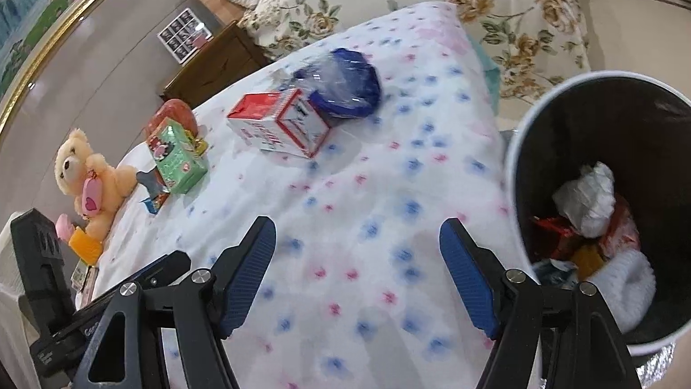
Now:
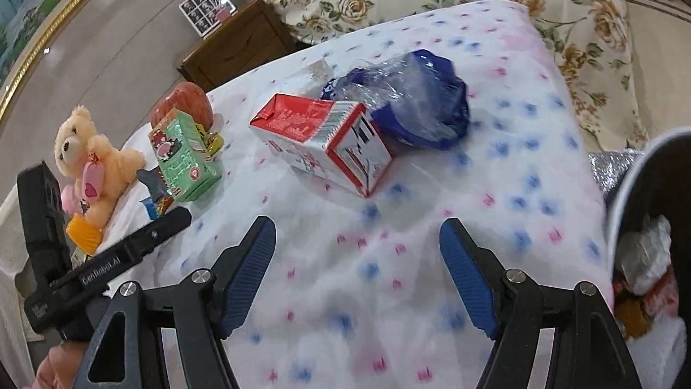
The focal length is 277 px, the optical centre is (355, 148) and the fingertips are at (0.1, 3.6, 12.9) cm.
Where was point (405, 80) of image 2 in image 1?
[328, 70]
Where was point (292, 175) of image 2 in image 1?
[261, 156]
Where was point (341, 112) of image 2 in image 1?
[285, 96]
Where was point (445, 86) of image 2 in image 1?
[357, 71]
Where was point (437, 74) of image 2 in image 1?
[351, 63]
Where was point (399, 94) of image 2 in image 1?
[325, 80]
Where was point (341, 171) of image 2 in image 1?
[288, 137]
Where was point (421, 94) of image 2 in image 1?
[339, 78]
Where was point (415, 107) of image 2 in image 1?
[335, 87]
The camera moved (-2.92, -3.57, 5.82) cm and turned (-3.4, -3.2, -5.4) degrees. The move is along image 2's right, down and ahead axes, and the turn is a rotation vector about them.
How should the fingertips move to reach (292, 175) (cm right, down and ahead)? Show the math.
Match in image 1: (261, 156)
Lens distortion: small
Without the rotation = (261, 156) rotated by (3.4, 3.2, 5.4) degrees = (278, 132)
Shift in y = 132 - 175 = -43 px
Pixels from centre = 132 - 148 = -16 px
Depth = (focal length * move down - pixels from centre * move ahead) / shift = (277 * (-3.57) - (-16) * 5.82) / (-43) = (-988.89 - (-93.12)) / (-43) = -895.77 / (-43) = 20.8 cm
Right of the camera = (x - centre x) * depth / focal length = (292 - 355) * 20.8 / 277 = -4.7 cm
Down from the camera = (y - centre y) * depth / focal length = (175 - 148) * 20.8 / 277 = 2.0 cm
Offset = (right, down, depth) - fingertips = (-4.7, 2.0, 20.8) - (0.1, 3.6, 12.9) = (-4.8, -1.6, 7.9) cm
If I closed now, would that point be between the fingertips? no
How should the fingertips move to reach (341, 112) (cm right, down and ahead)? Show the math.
Match in image 1: (285, 96)
Lens distortion: small
Without the rotation = (285, 96) rotated by (3.4, 3.2, 5.4) degrees = (306, 74)
Shift in y = 74 - 112 = -38 px
Pixels from centre = 74 - 148 = -74 px
Depth = (focal length * move down - pixels from centre * move ahead) / shift = (277 * (-3.57) - (-74) * 5.82) / (-38) = (-988.89 - (-430.68)) / (-38) = -558.21 / (-38) = 14.7 cm
Right of the camera = (x - centre x) * depth / focal length = (341 - 355) * 14.7 / 277 = -0.7 cm
Down from the camera = (y - centre y) * depth / focal length = (112 - 148) * 14.7 / 277 = -1.9 cm
Offset = (right, down, depth) - fingertips = (-0.7, -1.9, 14.7) - (0.1, 3.6, 12.9) = (-0.8, -5.5, 1.8) cm
If I closed now, would that point be between the fingertips? no
